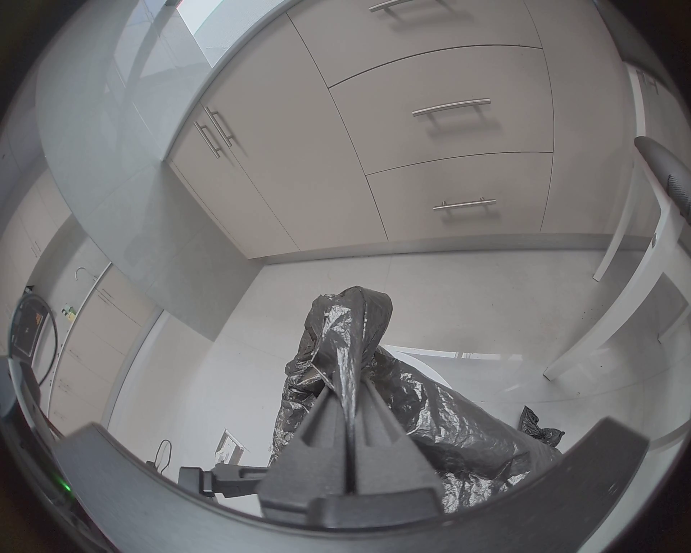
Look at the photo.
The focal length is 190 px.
Taking the point at x=485, y=407 as the reference, the point at x=317, y=143 is farther away by 11.4 centimeters.
Taking depth into account, the point at x=317, y=143 and the point at x=430, y=266 are 49.8 centimeters apart.
Looking through the camera, the point at x=211, y=151 is about 47.2 centimeters away.
Seen from the camera, the point at x=451, y=205 lies at a depth of 39.9 centimeters.
Going straight from the point at x=485, y=407 to the point at x=451, y=205 covers 46.5 centimeters.
